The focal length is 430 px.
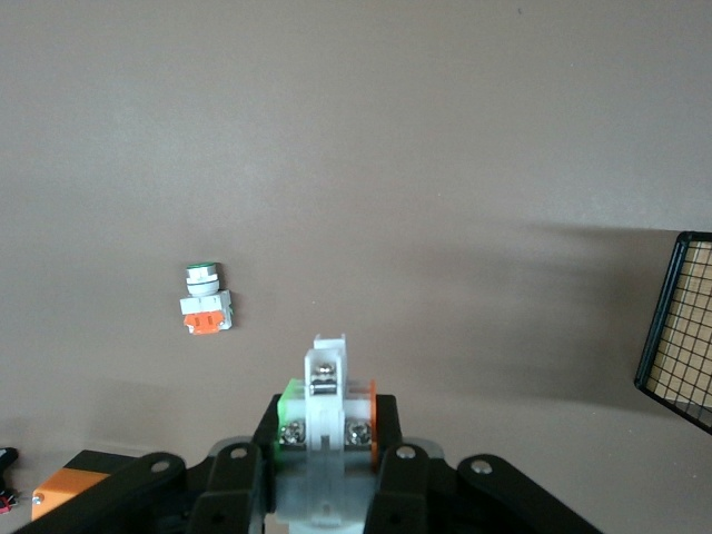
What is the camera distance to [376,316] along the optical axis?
41.4 cm

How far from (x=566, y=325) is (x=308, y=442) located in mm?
360

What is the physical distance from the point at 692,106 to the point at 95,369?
613 mm

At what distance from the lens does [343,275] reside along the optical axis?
408 millimetres

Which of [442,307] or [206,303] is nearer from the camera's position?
[206,303]

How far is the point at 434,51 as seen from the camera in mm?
379

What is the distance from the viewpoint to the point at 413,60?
1.247ft

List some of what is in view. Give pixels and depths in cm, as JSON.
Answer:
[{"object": "red button", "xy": [326, 389], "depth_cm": 12.9}]

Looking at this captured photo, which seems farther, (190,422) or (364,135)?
(190,422)

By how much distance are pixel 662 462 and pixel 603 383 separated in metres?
0.107

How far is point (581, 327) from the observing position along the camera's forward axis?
41.4cm

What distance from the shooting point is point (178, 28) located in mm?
377

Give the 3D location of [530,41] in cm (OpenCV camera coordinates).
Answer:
(15.0, -20.3, 37.7)

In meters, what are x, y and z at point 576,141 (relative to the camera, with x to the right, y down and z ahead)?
(0.197, -0.118, 0.389)

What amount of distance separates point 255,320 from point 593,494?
38.6 cm

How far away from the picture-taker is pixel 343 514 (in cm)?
12.3

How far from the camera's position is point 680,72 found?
380 mm

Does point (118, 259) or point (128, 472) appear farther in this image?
point (118, 259)
